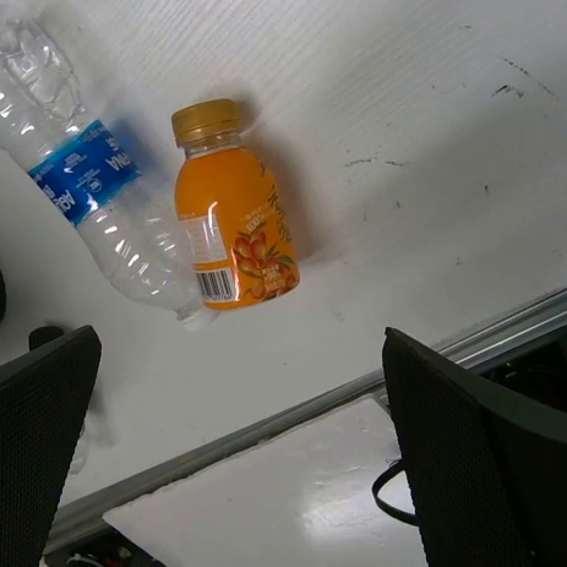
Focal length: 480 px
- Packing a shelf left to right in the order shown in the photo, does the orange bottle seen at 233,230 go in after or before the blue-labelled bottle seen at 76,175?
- After.
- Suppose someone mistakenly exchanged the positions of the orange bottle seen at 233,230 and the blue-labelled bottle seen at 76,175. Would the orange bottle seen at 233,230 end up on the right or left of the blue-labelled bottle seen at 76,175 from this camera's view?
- Left.
